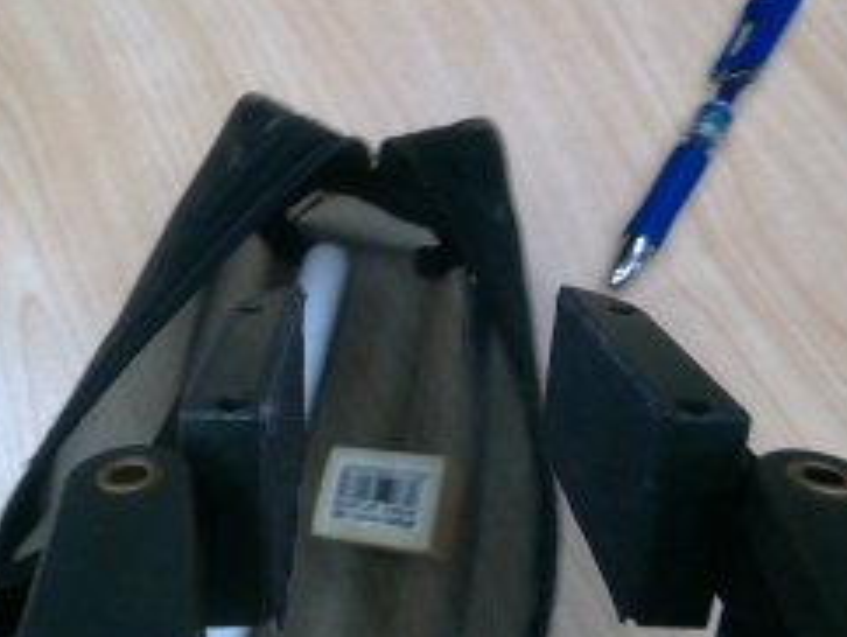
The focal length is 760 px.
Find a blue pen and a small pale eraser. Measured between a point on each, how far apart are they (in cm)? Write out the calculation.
Blue pen: at (768, 12), depth: about 25.7 cm
Small pale eraser: at (386, 491), depth: about 18.0 cm
Difference across the image: about 19.7 cm
Depth difference = 25.7 - 18.0 = 7.7 cm
Straight-line distance = sqrt(difference across the image^2 + depth difference^2) = sqrt(19.7^2 + 7.7^2) = 21.2 cm
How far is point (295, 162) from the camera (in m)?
0.161
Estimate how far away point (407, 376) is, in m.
0.213
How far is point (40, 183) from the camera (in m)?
0.233
